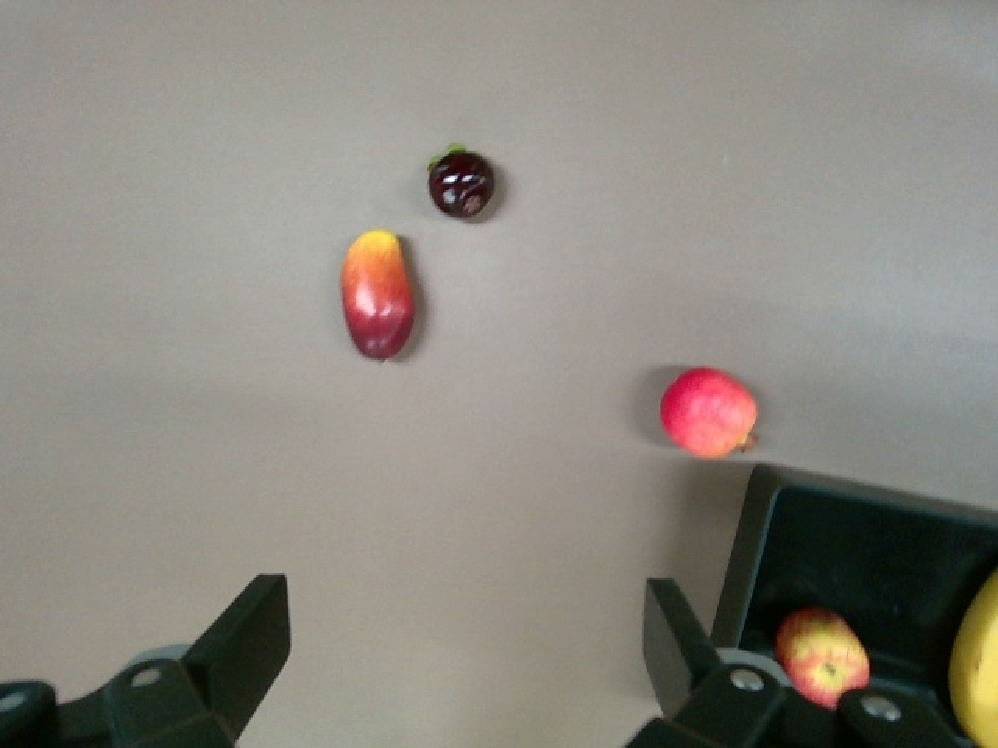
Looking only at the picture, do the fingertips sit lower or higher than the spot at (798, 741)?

The fingertips are higher in the picture.

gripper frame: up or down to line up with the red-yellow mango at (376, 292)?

For pointing at the red-yellow mango at (376, 292), the required vertical shift in the tool frame is up.

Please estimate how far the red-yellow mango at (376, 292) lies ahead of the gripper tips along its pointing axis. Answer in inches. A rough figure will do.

Looks like 16 inches.

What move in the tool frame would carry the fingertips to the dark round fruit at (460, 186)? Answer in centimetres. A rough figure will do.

Move 3 centimetres left, 20 centimetres up and 39 centimetres forward.

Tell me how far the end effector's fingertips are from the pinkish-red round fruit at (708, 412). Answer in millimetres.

I'd put it at 377 millimetres.

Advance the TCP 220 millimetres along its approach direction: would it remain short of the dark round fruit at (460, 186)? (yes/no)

yes

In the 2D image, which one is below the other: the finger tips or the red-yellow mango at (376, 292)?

The finger tips appear below the red-yellow mango at (376, 292) in the 2D image.

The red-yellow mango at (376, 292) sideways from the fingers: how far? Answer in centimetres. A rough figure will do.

Best guess: 11 centimetres left.

